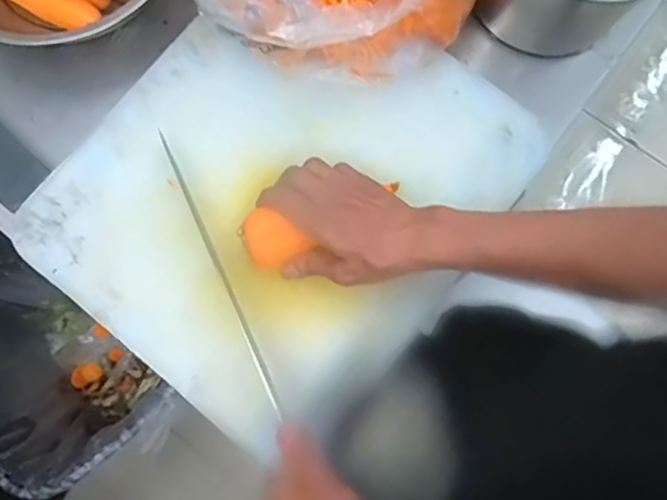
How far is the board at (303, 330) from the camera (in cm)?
53.5
